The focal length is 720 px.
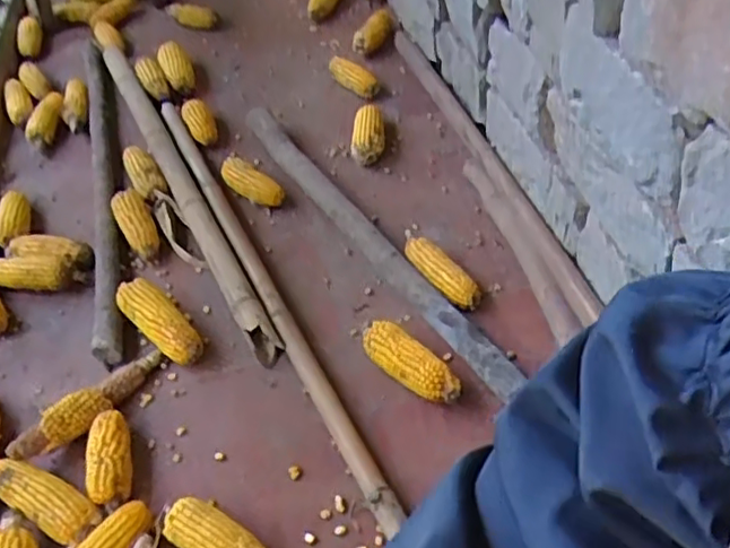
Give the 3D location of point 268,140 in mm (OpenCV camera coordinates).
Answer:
(-180, -249, 1355)

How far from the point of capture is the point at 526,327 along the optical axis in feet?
3.32

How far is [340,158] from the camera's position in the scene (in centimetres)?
135.9

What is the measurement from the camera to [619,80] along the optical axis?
2.417 feet

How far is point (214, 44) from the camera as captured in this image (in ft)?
5.65

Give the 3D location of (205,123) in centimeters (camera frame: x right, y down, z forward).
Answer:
(-31.8, -29.9, 144.6)

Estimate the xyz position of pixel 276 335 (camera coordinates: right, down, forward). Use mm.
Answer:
(-127, 88, 1041)

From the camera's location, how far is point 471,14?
1.12 meters

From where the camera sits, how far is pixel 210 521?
32.70 inches

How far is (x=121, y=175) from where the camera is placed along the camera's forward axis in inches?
53.95

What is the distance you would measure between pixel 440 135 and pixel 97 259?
25.32 inches

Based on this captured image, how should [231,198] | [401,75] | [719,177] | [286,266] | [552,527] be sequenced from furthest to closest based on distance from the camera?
[401,75] → [231,198] → [286,266] → [719,177] → [552,527]

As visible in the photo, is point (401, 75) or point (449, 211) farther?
point (401, 75)

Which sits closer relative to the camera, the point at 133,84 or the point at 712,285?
the point at 712,285

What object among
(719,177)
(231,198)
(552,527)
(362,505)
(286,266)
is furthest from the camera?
(231,198)

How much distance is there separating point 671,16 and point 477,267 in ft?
1.85

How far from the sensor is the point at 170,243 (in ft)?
4.06

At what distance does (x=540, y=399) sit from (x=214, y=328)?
0.85 m

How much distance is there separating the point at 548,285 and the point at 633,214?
0.18 m

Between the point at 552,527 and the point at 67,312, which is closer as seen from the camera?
the point at 552,527

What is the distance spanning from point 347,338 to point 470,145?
414 mm

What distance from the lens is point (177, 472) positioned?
3.102ft

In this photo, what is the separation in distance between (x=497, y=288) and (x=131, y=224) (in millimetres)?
633
